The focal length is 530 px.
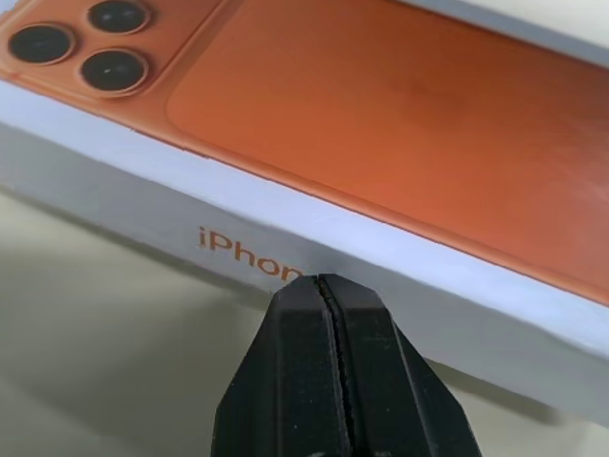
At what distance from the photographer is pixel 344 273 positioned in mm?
93

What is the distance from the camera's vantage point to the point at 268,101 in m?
0.107

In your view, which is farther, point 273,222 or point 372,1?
point 372,1

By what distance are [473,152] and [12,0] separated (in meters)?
0.104

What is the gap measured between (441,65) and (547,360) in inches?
2.63

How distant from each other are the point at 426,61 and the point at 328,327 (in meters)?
0.074

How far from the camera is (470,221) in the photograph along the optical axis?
9.6 cm

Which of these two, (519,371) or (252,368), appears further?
(519,371)

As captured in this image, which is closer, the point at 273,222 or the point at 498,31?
the point at 273,222

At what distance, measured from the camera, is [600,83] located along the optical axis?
126 millimetres

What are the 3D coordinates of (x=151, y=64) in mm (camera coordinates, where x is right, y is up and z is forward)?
(-32, 34, 107)

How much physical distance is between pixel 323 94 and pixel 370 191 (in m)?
0.026

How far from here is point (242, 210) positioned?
9.0cm

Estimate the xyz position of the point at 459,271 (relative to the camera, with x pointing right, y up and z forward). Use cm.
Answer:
(2.6, -0.7, 9.0)

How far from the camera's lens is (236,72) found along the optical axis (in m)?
0.110

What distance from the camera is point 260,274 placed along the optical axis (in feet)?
0.337

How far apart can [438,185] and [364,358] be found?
0.045m

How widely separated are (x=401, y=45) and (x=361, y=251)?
0.059 meters

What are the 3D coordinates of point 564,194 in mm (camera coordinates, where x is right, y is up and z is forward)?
(50, 6, 104)

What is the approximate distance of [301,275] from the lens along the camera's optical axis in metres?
0.092

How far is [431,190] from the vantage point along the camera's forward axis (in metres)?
0.099
